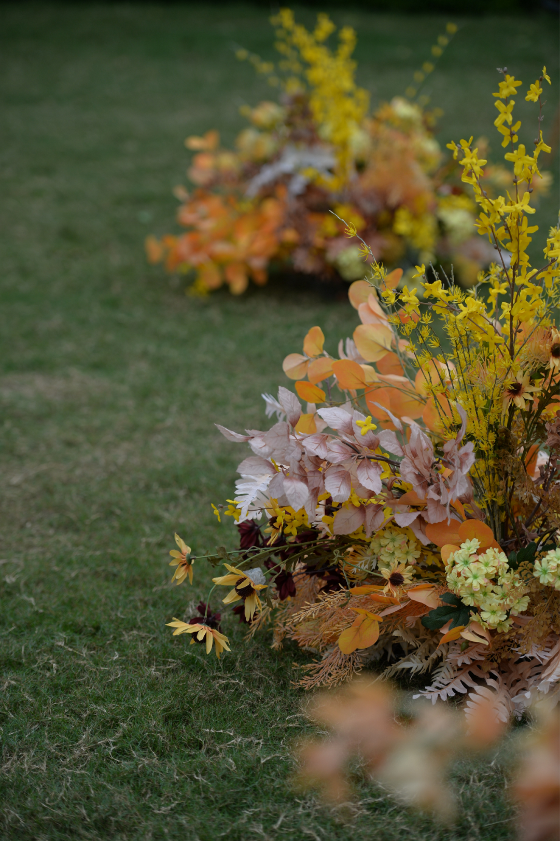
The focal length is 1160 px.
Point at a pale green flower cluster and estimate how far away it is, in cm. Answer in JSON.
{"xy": [487, 585], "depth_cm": 134.5}
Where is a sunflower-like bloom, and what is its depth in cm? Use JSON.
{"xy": [202, 635], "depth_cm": 138.6}
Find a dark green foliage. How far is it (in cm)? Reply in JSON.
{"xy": [449, 613], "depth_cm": 137.3}
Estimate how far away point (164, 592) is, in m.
1.696
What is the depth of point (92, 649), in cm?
156.8
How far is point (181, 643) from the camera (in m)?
1.574
